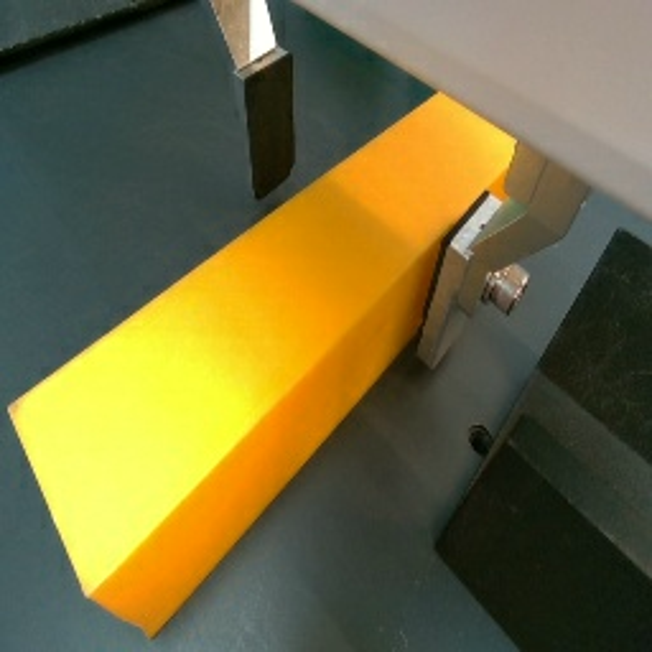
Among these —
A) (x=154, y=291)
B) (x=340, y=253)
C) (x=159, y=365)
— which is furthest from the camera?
(x=154, y=291)

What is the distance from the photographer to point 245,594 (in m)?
0.100

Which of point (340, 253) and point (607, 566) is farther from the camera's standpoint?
point (340, 253)

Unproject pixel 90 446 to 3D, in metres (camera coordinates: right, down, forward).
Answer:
(-0.044, 0.017, 0.077)

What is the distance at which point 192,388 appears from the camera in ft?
0.278

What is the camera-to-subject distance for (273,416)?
0.086 metres

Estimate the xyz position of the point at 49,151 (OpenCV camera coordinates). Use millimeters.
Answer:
(-125, -62, 183)

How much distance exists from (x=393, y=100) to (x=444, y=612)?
19.2 centimetres

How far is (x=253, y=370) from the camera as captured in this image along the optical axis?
8.8cm

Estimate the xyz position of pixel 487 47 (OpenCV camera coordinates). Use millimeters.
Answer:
(22, -28, 52)

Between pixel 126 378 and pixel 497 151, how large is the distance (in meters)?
0.124

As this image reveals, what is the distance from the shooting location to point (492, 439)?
12.4 centimetres

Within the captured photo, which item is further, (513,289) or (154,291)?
(154,291)

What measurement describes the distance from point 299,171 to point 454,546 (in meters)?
0.135

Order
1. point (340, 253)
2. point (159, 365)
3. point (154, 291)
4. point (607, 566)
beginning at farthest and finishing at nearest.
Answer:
point (154, 291) > point (340, 253) > point (159, 365) > point (607, 566)

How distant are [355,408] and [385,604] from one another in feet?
0.142

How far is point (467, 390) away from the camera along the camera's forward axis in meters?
0.133

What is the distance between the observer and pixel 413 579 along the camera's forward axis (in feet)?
0.342

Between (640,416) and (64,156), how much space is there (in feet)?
0.770

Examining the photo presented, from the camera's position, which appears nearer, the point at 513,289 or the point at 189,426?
the point at 189,426

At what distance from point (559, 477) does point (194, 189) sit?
6.22 inches

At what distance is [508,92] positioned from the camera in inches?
2.06

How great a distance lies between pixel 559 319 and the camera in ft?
0.490
